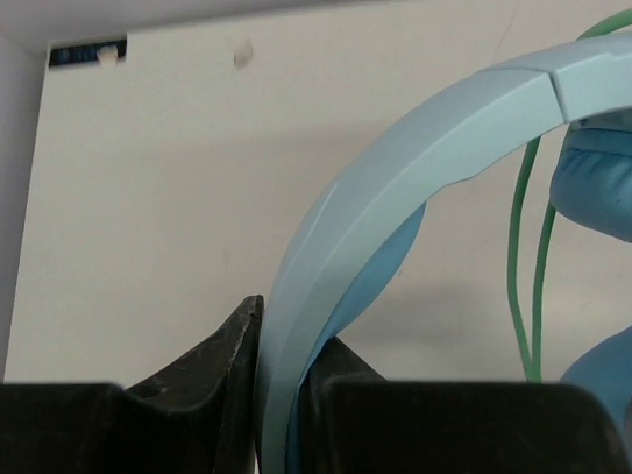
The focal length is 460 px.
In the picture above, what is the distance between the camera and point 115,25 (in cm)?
53.7

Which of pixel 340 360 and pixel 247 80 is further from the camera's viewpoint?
pixel 247 80

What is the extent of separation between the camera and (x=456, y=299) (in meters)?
0.405

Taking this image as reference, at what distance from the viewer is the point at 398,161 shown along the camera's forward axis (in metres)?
0.086

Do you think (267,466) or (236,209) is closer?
(267,466)

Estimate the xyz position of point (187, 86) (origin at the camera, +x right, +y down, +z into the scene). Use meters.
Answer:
(-0.140, -0.164, 0.501)

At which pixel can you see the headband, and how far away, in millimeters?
(402,172), 84 millimeters

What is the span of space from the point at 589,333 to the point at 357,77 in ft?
1.027

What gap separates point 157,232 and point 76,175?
12.8 cm

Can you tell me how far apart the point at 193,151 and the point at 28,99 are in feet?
0.843

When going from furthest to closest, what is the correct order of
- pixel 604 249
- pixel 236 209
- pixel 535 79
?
pixel 236 209, pixel 604 249, pixel 535 79

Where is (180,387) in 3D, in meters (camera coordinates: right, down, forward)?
(-0.023, 0.025, 0.075)

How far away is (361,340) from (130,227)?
0.270 meters

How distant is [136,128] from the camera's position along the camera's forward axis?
504 millimetres

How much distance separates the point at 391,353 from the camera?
0.407 meters

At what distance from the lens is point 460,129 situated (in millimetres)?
83

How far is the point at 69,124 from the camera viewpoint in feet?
1.719

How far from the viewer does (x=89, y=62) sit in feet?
1.754
